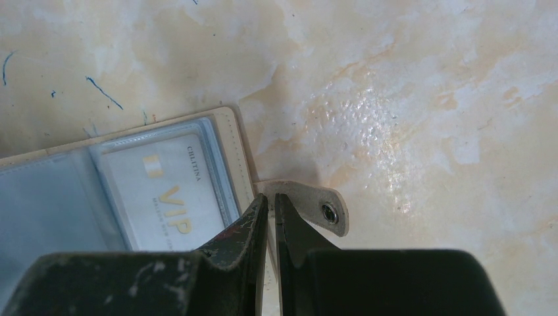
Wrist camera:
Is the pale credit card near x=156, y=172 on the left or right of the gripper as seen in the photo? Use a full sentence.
Horizontally, the pale credit card near x=156, y=172 is offset from the gripper to the left.
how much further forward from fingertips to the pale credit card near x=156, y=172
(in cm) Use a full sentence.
Counting only the direction the gripper points, the pale credit card near x=156, y=172 is ahead of the jaw tips by 1.1 cm.
